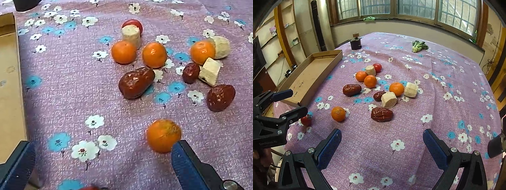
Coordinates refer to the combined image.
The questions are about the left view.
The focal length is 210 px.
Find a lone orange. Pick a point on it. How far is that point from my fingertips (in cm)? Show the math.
Where the fingertips would meet: pixel (102, 141), depth ≈ 13.1 cm
Lone orange: pixel (163, 135), depth ≈ 18.0 cm
Forward = object depth − fingertip depth = 18.0 − 13.1 = 4.9 cm
Right of the fingertips ≈ 5.5 cm
Down from the fingertips ≈ 0.9 cm
Distance = √(forward² + right² + down²) = √(4.9² + 5.5² + 0.9²) = 7.4 cm
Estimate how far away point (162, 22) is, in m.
0.35
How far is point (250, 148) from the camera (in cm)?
18.2
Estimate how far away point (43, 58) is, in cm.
30.5
